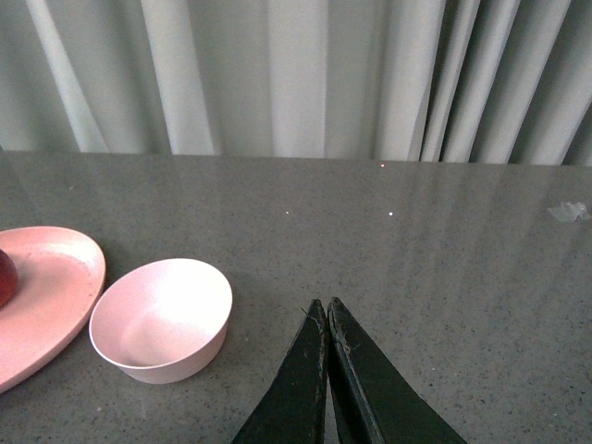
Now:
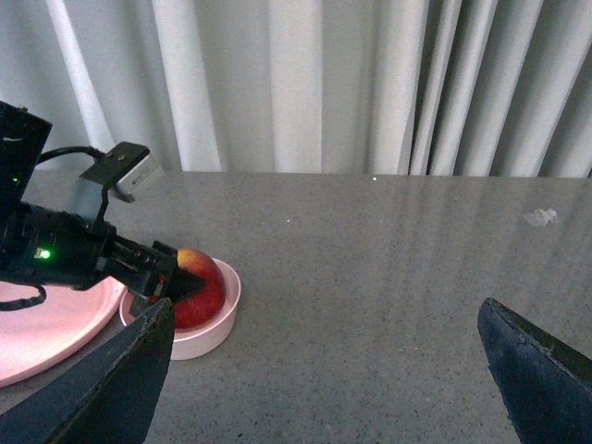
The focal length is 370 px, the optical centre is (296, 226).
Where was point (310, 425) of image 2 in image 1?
out of view
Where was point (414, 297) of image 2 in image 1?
[430, 305]
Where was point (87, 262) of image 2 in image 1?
moved
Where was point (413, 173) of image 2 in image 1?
[425, 159]
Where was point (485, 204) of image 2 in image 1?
[505, 196]
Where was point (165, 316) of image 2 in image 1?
on the gripper
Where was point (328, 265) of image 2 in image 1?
[332, 266]
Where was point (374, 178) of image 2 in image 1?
[382, 165]
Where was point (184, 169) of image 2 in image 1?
[174, 152]
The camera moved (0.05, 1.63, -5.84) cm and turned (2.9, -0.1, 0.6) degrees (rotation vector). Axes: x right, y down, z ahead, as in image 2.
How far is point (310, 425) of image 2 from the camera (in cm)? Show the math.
Match in image 1: out of view, so can't triangulate
Depth by eye: about 31.0 cm
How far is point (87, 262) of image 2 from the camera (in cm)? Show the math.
Match in image 1: it moved, so can't triangulate
Depth by eye: about 27.2 cm
